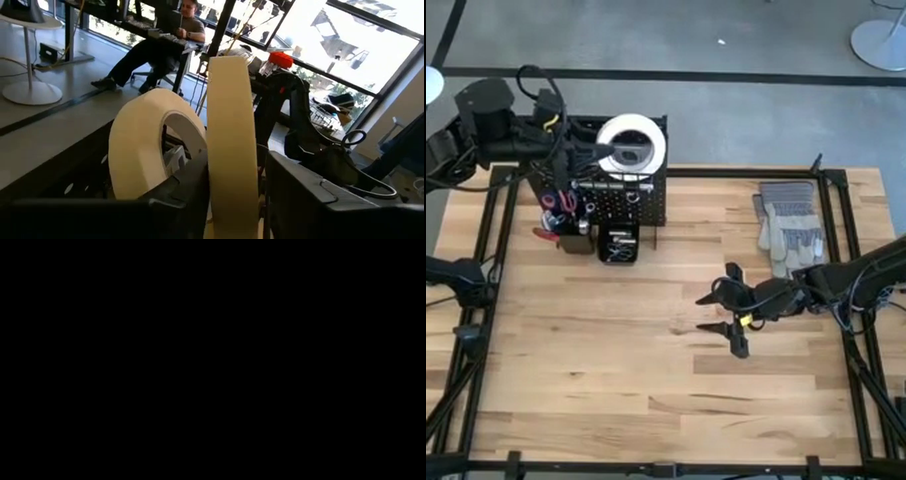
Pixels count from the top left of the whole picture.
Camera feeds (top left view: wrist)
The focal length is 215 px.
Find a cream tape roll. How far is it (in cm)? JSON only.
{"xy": [232, 126], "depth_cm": 8.5}
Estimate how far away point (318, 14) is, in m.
2.799
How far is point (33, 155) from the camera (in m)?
1.539
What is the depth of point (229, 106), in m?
0.088
